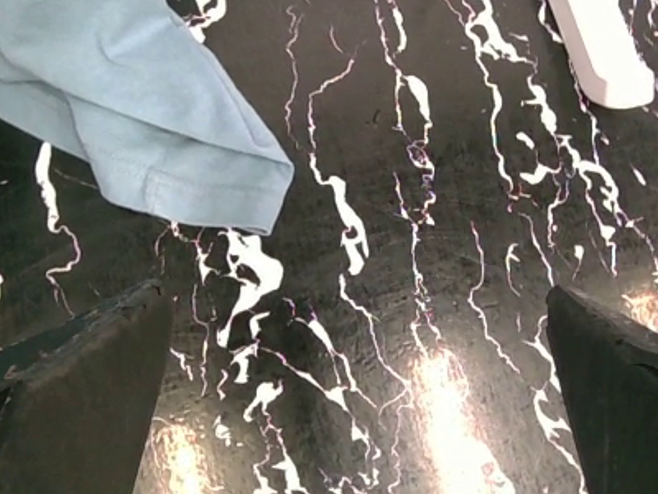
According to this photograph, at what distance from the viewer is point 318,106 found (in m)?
0.344

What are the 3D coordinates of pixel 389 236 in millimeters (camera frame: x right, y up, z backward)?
(32, 6, -335)

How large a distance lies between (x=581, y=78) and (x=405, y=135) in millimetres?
109

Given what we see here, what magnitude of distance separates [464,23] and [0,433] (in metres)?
0.338

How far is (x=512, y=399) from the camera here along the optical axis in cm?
32.5

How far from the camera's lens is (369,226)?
33.5 centimetres

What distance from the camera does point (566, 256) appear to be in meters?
0.340

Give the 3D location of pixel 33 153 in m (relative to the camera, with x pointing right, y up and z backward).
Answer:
(-0.148, 0.047, -0.328)

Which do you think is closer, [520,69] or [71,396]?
[71,396]

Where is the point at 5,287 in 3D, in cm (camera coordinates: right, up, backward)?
(-15.4, -1.9, -31.6)

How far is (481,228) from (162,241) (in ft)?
0.541

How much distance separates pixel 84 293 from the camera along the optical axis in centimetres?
31.8

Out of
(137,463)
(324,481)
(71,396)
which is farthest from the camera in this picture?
(324,481)

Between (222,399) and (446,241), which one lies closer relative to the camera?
(222,399)

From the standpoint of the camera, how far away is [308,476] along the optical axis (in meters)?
0.311

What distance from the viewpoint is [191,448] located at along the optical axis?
0.310 meters

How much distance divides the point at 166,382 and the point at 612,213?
9.89 inches

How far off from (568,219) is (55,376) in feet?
0.997

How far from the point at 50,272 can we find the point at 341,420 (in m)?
0.158

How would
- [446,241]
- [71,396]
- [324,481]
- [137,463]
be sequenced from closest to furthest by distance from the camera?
1. [71,396]
2. [137,463]
3. [324,481]
4. [446,241]

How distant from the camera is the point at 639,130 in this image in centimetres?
35.7

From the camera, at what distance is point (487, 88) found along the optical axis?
0.354 metres

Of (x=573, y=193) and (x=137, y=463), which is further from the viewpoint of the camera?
(x=573, y=193)
